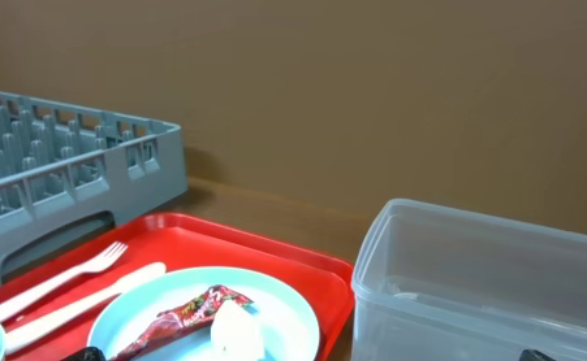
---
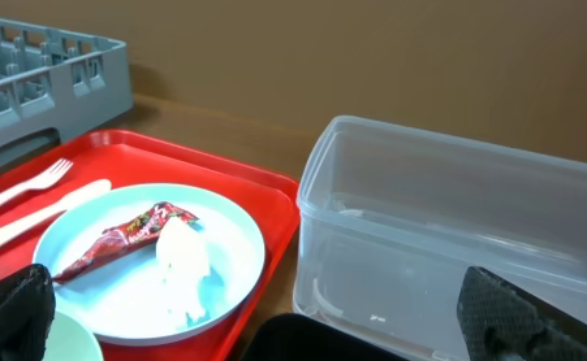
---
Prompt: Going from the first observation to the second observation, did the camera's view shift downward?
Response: Yes

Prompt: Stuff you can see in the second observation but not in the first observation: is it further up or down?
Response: Down

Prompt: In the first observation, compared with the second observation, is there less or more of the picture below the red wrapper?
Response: Less

